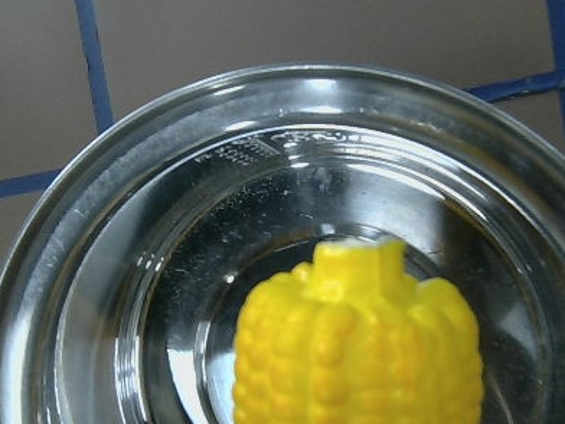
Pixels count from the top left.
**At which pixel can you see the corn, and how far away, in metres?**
<362, 398>, 0.113 m

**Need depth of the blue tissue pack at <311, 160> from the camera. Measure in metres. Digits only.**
can't see any blue tissue pack

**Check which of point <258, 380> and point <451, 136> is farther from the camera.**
point <451, 136>

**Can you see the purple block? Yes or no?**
no

